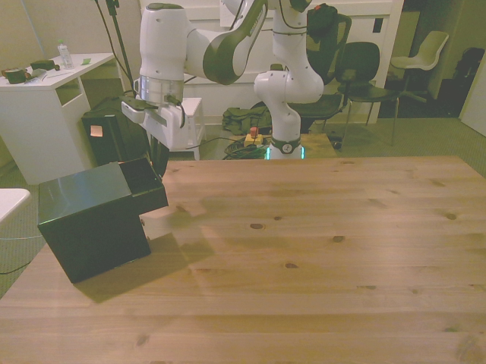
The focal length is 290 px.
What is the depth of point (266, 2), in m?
0.66
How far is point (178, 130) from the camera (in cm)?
56.3
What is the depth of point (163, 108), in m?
0.57
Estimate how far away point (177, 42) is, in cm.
54.4
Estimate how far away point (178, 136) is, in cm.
56.7
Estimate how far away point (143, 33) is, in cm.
53.4
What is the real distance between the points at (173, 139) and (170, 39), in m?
0.18
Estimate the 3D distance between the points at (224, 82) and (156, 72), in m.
0.14
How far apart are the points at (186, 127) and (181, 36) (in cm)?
16.8
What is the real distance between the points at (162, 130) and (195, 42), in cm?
18.8
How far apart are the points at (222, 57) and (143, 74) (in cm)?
15.5
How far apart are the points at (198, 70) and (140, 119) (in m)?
0.19
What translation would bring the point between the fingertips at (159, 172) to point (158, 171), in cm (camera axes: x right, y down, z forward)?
0.5, -0.3, -2.5
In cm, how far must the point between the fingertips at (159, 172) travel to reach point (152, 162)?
2.8
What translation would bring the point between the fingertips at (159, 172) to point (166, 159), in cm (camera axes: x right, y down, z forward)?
2.6, -2.8, -3.1
